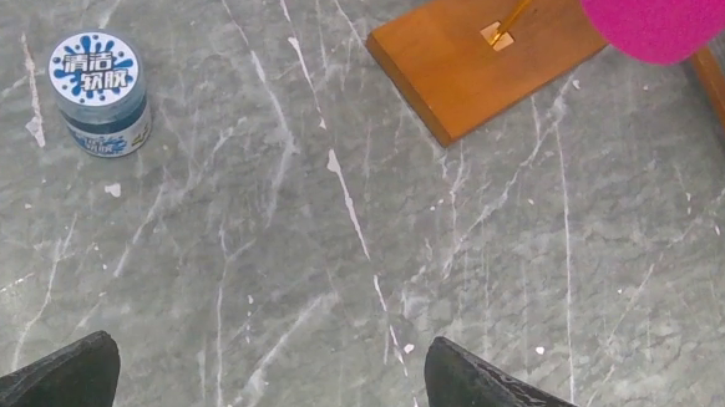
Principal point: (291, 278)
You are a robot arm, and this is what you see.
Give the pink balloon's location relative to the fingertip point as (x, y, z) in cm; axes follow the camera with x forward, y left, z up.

(13.8, -20.4, 16.0)

